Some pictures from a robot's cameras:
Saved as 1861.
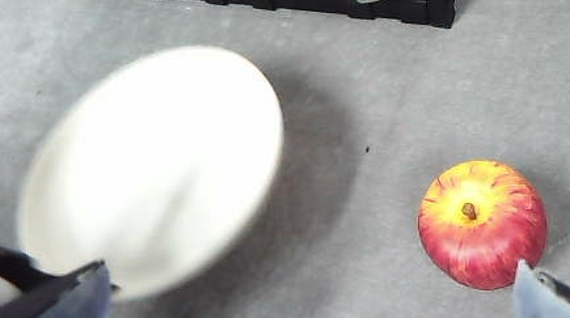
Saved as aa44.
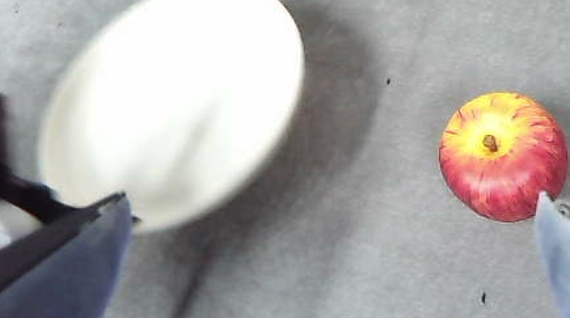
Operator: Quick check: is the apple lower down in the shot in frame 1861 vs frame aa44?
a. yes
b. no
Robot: a
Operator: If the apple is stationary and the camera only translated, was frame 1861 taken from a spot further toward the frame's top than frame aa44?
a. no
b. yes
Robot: b
